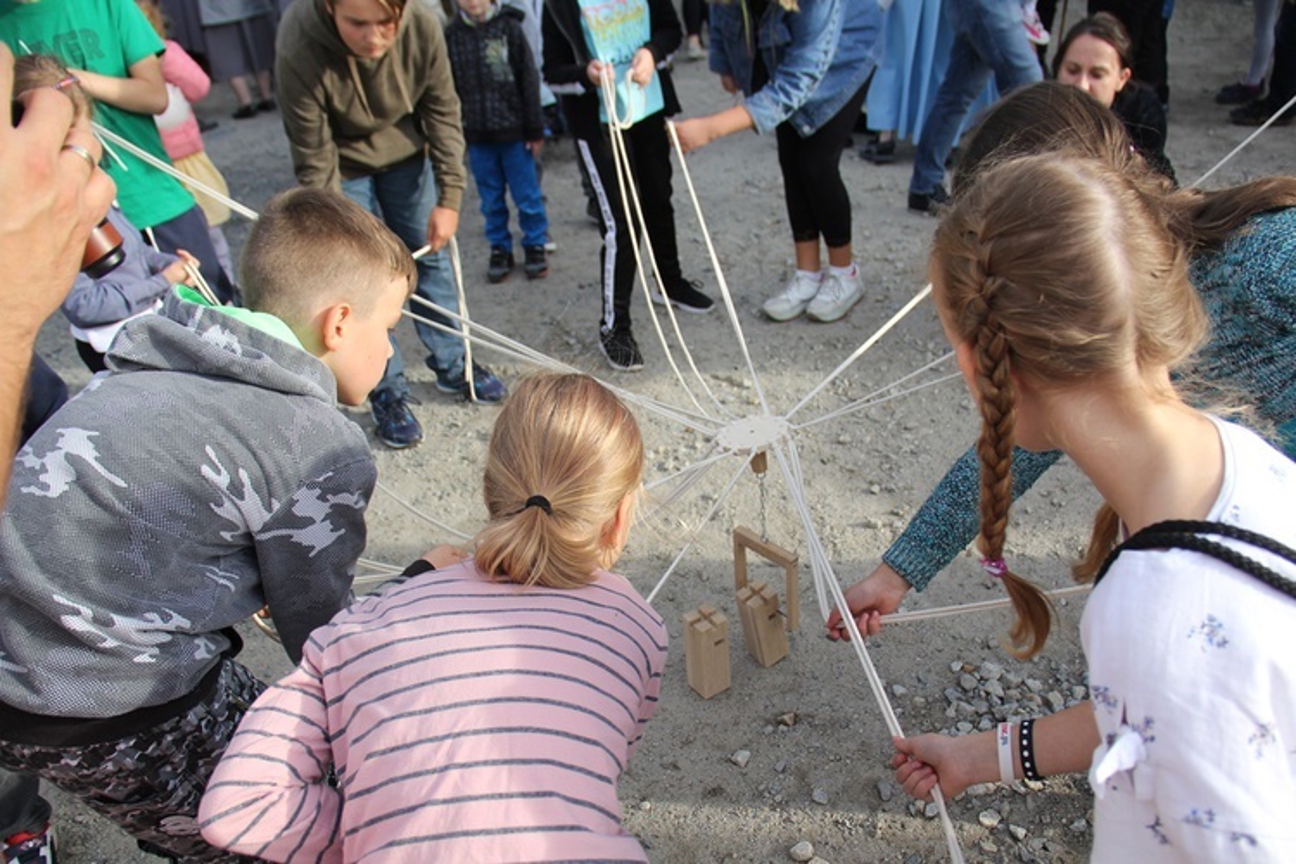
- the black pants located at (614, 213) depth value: 10.5 ft.
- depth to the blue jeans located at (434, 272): 10.1 ft.
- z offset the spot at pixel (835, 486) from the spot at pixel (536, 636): 4.0 ft.
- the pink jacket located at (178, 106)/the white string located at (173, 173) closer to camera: The white string.
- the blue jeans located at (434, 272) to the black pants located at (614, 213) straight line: 1.5 ft.
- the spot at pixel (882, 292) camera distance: 11.8 ft.
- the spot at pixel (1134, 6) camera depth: 13.9 ft.
